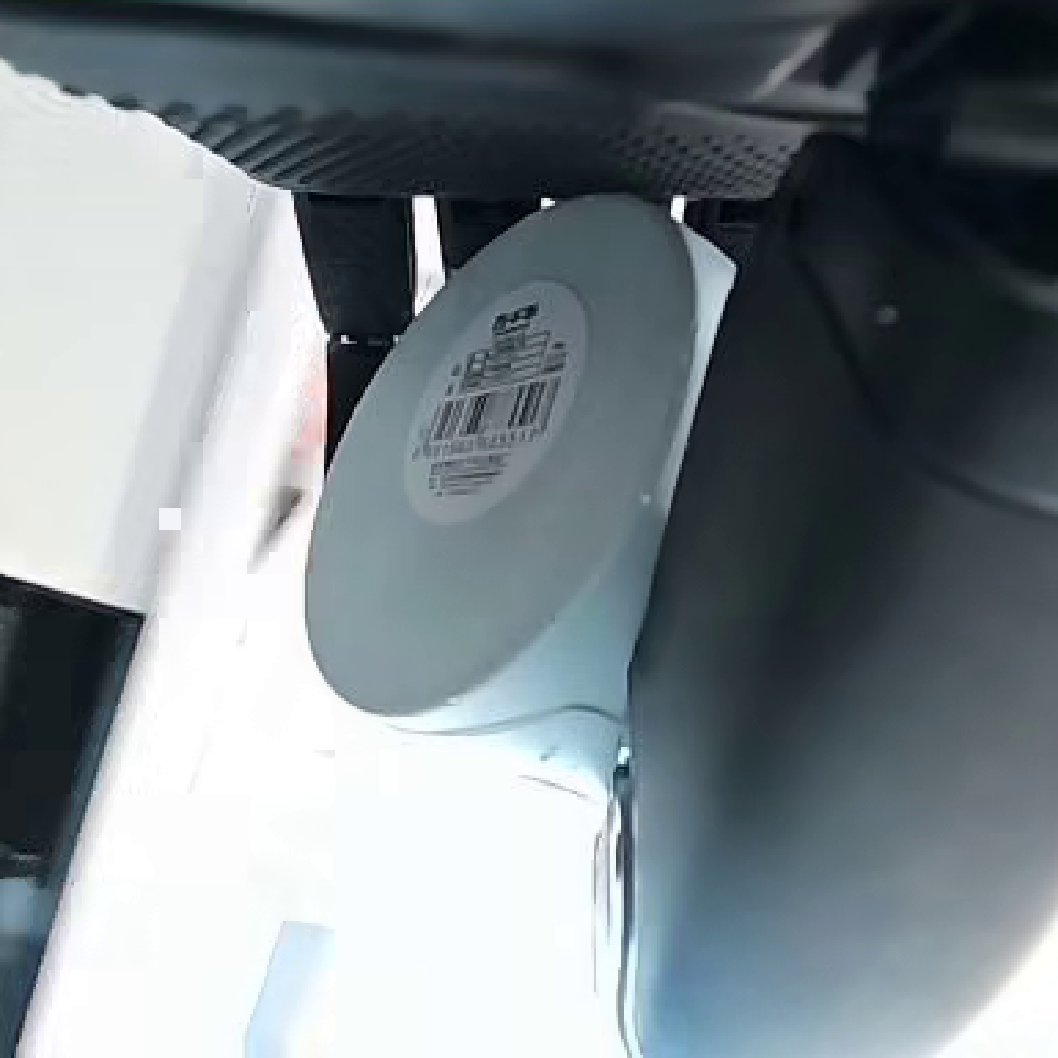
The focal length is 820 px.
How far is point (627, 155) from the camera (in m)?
0.09
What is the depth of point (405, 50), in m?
0.05
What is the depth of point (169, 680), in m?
0.64
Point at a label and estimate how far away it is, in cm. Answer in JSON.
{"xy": [496, 405], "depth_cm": 9.8}
